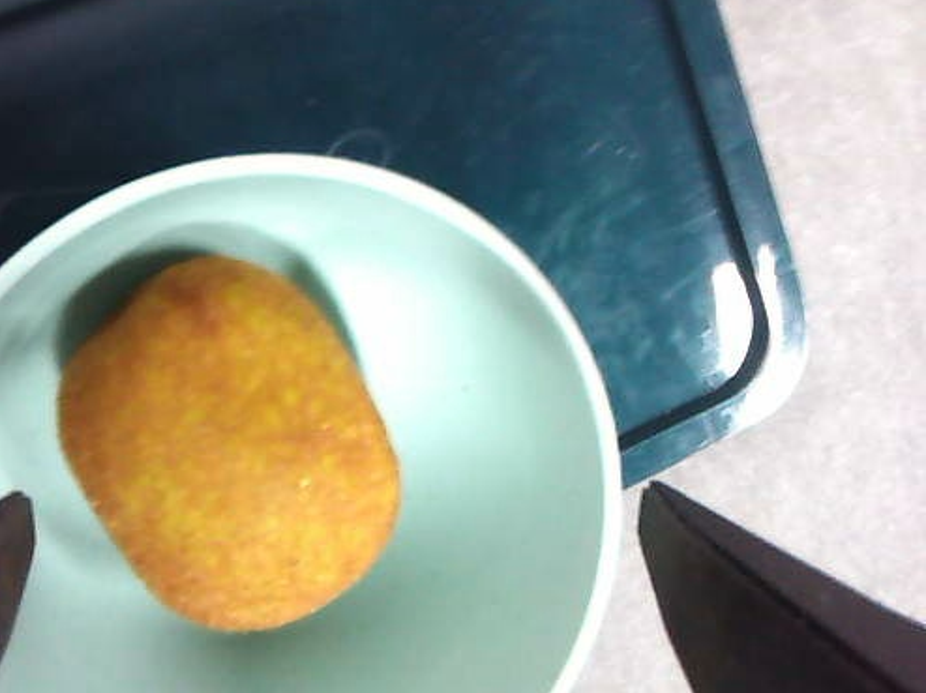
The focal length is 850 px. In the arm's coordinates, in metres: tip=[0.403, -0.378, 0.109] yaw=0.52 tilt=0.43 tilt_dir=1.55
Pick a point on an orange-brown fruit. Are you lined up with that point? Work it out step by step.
Orange-brown fruit: at (229, 442)
Where the gripper would land: (312, 477)
Gap right in the image ≈ -0.015 m
Gap up in the image ≈ 0.006 m
Image right, in the arm's axes = (cos(yaw), sin(yaw)) = (cos(0.52), sin(0.52)) = (0.868, 0.497)
Image up, in the arm's axes = (-sin(yaw), cos(yaw)) = (-0.497, 0.868)
Move = gap right × image right + gap up × image up = -0.015 × (0.868, 0.497) + 0.006 × (-0.497, 0.868) = (-0.016, -0.002) m
Goal = tip + move = (0.403, -0.378) + (-0.016, -0.002) = (0.387, -0.380) m
Length of the move = √((-0.016)² + (-0.002)²) = 0.016 m
Lined up (within 0.02 m)? 0.016 < 0.02, so yes
